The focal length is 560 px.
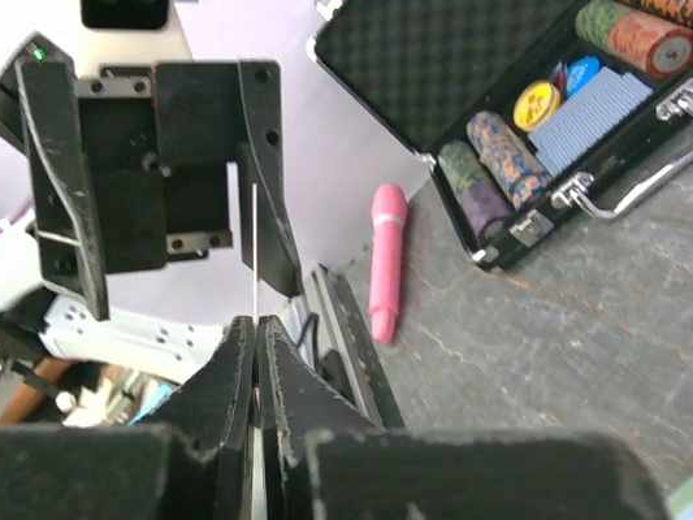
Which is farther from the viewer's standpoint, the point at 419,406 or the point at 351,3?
the point at 351,3

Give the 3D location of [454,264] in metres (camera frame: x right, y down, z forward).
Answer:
(0.110, 0.005, 0.612)

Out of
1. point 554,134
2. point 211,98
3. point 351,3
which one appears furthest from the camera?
point 351,3

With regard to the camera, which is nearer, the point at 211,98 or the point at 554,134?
the point at 211,98

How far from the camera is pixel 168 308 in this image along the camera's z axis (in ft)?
2.862

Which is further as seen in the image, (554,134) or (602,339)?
(554,134)

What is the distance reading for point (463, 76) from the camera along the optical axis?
26.74 inches

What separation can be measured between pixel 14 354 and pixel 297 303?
421 millimetres

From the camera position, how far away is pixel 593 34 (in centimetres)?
57.2

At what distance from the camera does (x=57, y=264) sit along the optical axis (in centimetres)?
23.8

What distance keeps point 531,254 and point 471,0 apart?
12.25 inches

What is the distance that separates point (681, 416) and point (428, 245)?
348 millimetres

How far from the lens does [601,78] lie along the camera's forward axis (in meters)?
0.550

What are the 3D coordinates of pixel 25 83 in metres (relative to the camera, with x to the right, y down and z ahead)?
(-0.135, -0.075, 0.219)

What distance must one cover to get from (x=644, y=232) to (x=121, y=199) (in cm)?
37.8

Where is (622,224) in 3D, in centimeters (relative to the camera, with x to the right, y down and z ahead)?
(21.2, -2.8, 47.2)

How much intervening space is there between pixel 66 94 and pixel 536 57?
540mm

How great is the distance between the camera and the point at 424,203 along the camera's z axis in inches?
28.85

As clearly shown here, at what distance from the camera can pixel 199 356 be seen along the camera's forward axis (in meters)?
0.521

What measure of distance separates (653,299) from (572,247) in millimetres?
93

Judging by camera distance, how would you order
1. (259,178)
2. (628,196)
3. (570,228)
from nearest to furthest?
(259,178)
(628,196)
(570,228)

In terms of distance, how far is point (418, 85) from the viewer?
69.2cm

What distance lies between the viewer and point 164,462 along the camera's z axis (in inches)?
1.31
